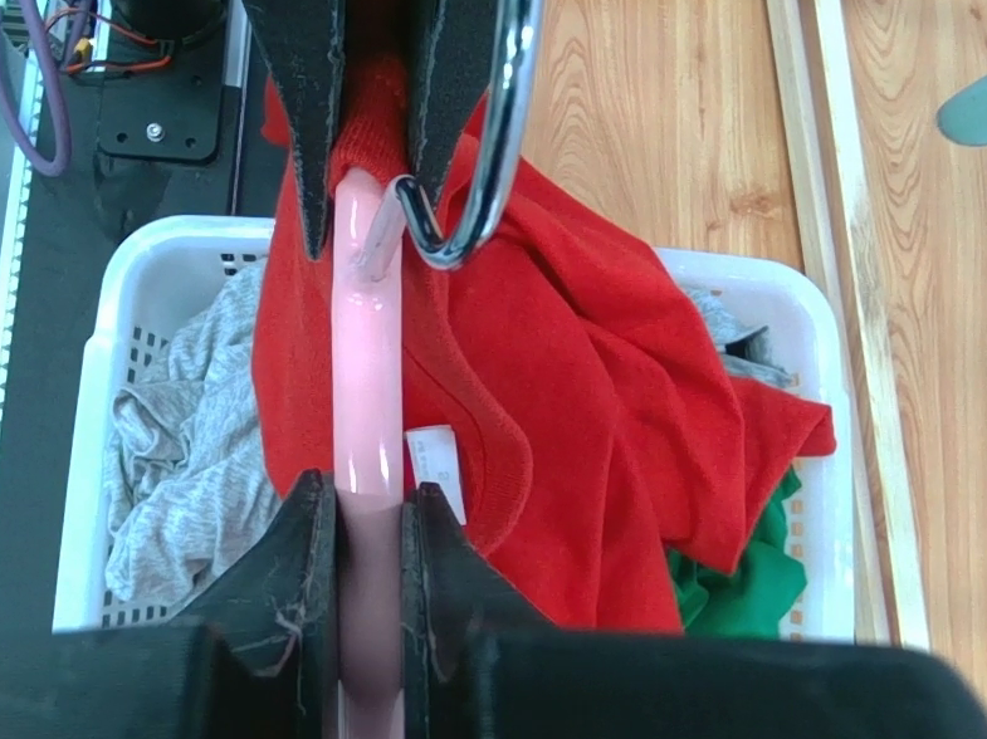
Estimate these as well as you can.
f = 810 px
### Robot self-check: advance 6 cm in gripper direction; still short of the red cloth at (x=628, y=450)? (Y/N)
Y

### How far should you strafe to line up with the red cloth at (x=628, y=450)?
right by 10.5 cm

